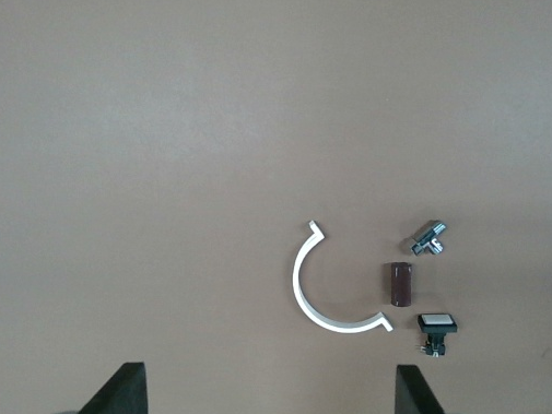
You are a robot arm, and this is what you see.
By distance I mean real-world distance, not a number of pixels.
Straight-line distance, point (438, 389) to point (246, 406): 12.1in.
The depth of point (399, 219) is 24.2in.
The segment joining point (394, 330) and point (74, 326) has a length of 19.9in.
The distance of point (399, 219) from point (461, 258) is about 4.4in.
The camera sees point (517, 388) at a depth of 24.7in.
